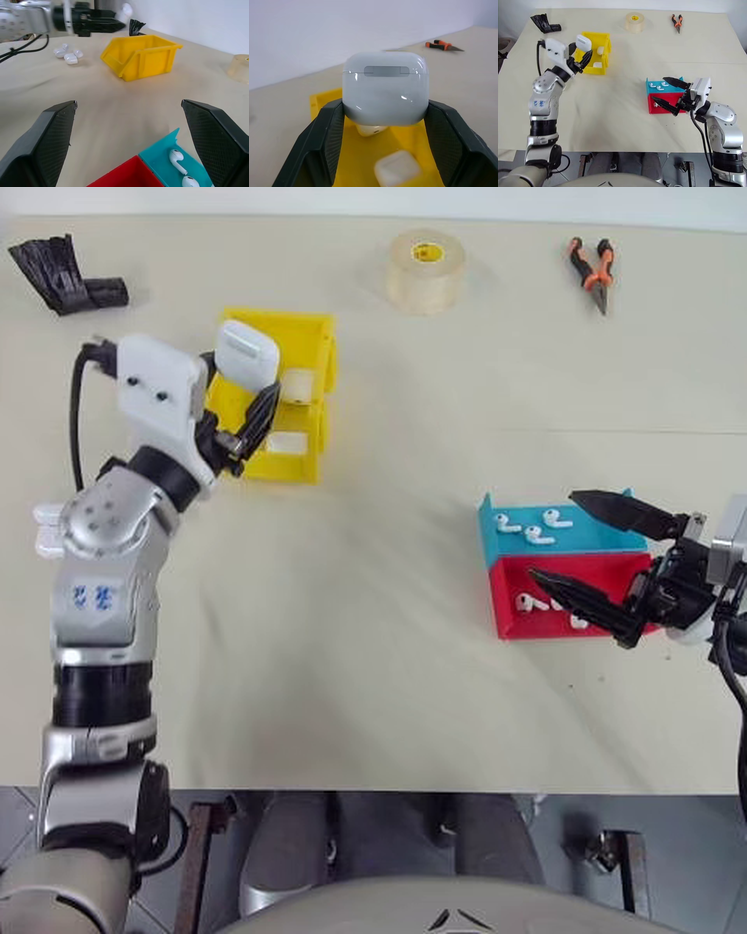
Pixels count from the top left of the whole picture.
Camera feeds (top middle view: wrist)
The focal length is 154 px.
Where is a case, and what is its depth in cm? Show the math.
Location: (385, 88)
Opposite edges: (342, 89), (428, 89)
Span in the image = 428 - 342 = 86 px
Physical span ≈ 5.1 cm
Distance from the camera = focal length · physical span / span in the image = 154 · 5.1 / 86 = 9.1 cm
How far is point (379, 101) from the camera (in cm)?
8.8
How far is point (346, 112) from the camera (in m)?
0.10
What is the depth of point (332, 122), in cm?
7.4
